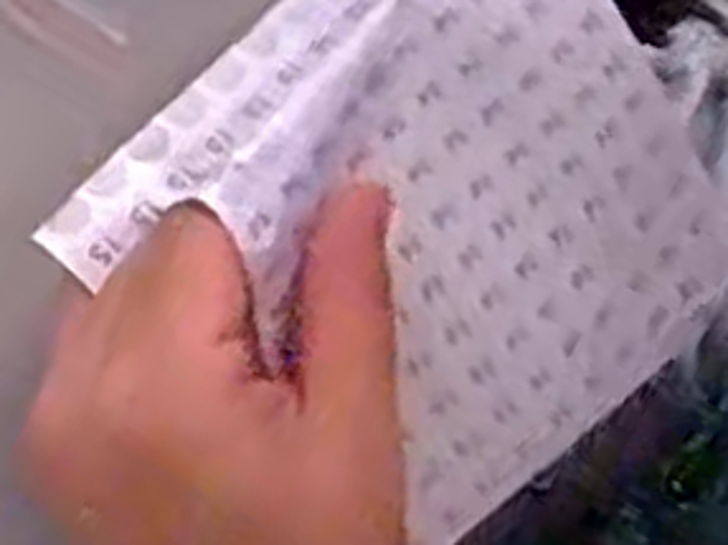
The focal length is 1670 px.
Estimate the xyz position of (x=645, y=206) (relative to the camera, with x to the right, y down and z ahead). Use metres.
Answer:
(0.067, -0.016, 0.402)

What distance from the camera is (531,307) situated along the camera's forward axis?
1.272ft

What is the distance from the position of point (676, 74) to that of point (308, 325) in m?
0.248

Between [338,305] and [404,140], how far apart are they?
0.042 m

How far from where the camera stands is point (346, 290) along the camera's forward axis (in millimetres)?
352

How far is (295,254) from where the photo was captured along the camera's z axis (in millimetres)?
341

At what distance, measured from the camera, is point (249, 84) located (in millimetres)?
369

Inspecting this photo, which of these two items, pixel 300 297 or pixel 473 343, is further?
pixel 473 343

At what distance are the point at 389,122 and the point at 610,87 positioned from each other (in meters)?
0.062

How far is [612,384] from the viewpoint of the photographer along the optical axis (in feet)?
1.318

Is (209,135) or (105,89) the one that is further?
(105,89)

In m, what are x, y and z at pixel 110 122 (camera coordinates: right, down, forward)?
(-0.061, -0.036, 0.399)

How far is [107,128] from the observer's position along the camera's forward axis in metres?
0.399

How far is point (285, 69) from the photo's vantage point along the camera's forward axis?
373 millimetres

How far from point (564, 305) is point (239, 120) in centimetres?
8.9

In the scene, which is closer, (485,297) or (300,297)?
(300,297)

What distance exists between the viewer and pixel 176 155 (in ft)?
1.185

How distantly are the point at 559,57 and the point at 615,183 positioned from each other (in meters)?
0.033

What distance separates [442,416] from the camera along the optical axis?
0.375 meters

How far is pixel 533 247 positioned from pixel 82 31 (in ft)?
0.393

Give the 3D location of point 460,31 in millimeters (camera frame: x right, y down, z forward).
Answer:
(22, -54, 375)
